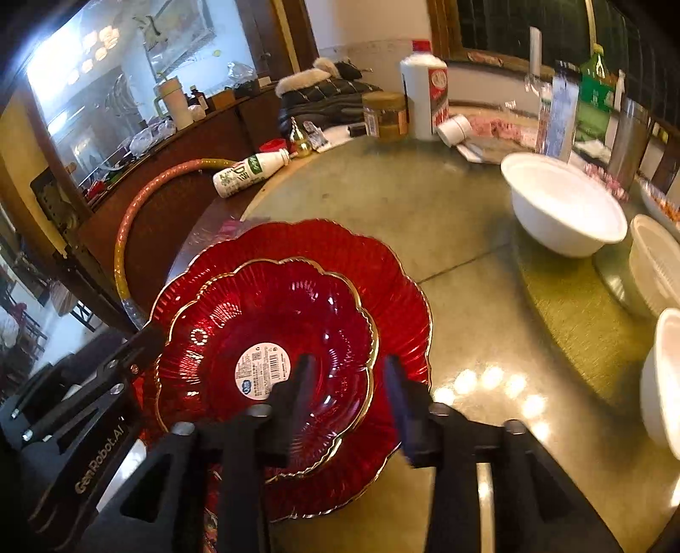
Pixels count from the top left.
Which is further into the scene, the jar at (387,115) or the white bowl at (561,204)?
Answer:
jar
Taking the small red scalloped plate at (272,315) as the closer one, how much farther is the tall white bottle at (425,89) in cm?
Answer:
10.7
Is point (142,217) nearer the camera than point (195,388) is? (yes/no)
Answer:
no
Depth of point (434,202) minus depth of point (257,259) in cm?
Answer:
10.6
Which is farther away in this picture, point (229,427) or point (395,314)?
Answer:
point (395,314)
How far is the larger red plate at (383,264) from where the picture was taken in cm?
Answer:
16.2
If I'm looking through this camera, how far away is point (144,186) in cm?
Answer:
73.4
dist the small red scalloped plate at (272,315) to the jar at (387,115) in cm?
Answer:
35.4
